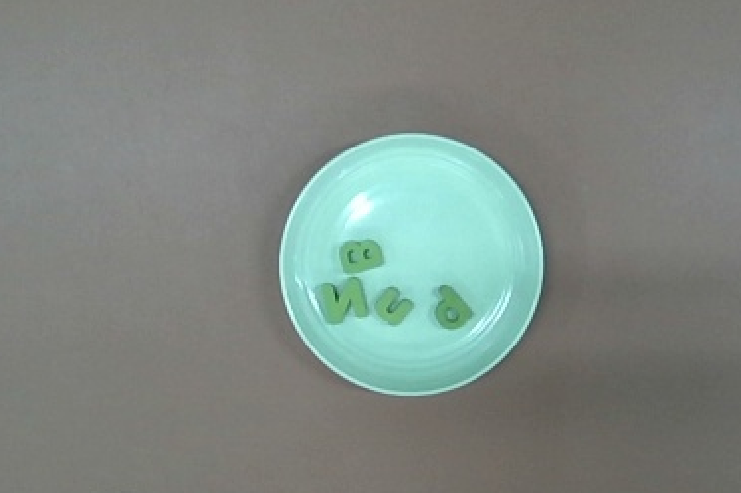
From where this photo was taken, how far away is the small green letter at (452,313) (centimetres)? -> 60.5 centimetres
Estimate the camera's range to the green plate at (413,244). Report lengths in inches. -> 23.8 inches
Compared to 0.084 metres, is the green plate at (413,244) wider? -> Yes
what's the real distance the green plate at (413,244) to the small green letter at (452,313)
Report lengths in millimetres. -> 63 millimetres
